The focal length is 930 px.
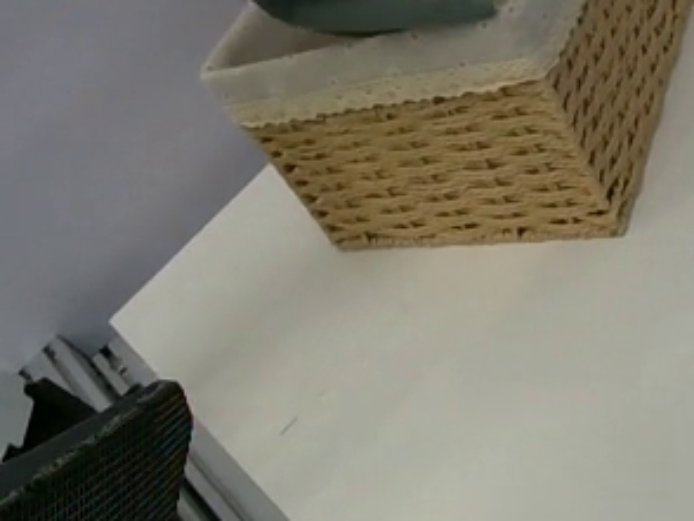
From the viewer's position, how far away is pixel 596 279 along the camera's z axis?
581 mm

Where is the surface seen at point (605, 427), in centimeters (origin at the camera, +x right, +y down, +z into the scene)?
(14.6, 9.4, 50.6)

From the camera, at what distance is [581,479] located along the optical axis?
0.493 m

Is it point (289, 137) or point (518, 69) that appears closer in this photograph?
point (518, 69)

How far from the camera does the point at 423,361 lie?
2.023 ft

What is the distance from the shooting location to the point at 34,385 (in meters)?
0.556

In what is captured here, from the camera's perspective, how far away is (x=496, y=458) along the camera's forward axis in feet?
1.749

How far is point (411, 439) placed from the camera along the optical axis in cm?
57.8

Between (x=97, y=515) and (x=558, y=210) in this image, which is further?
(x=558, y=210)

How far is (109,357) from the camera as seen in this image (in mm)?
856

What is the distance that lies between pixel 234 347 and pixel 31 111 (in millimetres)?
268

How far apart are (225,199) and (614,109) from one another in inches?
17.62

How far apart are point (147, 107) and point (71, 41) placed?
0.086 meters

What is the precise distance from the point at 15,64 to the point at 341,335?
0.355m

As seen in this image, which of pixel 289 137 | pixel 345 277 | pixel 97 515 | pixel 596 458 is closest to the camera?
pixel 97 515

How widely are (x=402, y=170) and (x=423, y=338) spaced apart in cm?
11.6

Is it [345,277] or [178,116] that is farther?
[178,116]

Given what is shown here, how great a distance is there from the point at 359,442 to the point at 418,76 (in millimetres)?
235

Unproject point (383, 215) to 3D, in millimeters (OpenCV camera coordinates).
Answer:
(28, -33, 684)

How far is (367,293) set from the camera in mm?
694

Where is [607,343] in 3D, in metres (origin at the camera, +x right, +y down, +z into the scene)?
(0.157, 0.050, 0.543)

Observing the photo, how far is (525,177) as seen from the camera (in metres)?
0.588

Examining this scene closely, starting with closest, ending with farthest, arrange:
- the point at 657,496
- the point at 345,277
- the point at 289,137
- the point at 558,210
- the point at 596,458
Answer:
the point at 657,496, the point at 596,458, the point at 558,210, the point at 289,137, the point at 345,277
